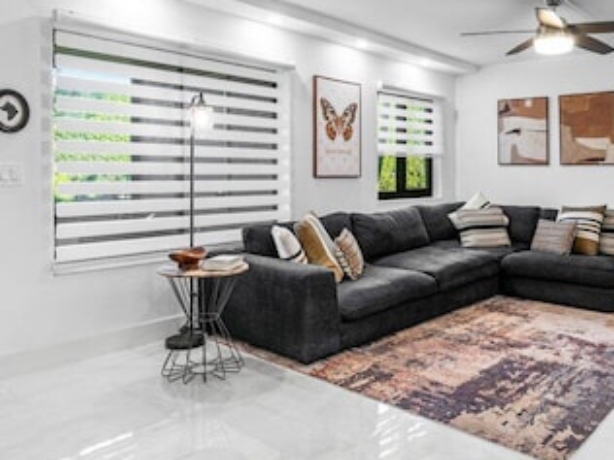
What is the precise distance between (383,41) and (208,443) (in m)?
3.94

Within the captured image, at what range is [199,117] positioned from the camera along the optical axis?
12.7 feet

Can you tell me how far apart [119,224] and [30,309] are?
0.71 metres

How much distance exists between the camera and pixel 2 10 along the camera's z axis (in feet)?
11.4

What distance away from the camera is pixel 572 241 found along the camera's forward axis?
5105mm

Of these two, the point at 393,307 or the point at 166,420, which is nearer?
the point at 166,420

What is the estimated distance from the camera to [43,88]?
3685mm

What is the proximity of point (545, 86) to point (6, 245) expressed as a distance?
527cm

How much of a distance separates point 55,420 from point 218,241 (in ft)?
5.96

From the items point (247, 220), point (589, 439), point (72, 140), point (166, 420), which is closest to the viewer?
point (589, 439)

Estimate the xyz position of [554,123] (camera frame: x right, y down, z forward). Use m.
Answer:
(2.81, -1.20, 6.01)

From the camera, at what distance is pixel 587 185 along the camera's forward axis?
19.1 feet

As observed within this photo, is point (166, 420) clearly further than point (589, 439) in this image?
Yes

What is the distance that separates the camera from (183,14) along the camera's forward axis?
13.9 ft

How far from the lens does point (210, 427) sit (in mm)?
2868

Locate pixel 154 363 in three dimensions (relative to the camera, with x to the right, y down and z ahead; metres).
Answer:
(-0.90, 0.80, 3.82)

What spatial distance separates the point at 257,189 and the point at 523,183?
10.8ft

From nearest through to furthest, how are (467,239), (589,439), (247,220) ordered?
1. (589,439)
2. (247,220)
3. (467,239)

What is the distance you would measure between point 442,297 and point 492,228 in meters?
1.52

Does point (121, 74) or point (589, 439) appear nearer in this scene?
point (589, 439)

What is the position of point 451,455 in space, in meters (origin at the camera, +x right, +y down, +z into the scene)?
(0.62, 0.94, 2.45)

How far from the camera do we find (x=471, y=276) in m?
4.90

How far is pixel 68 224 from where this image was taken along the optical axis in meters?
3.88
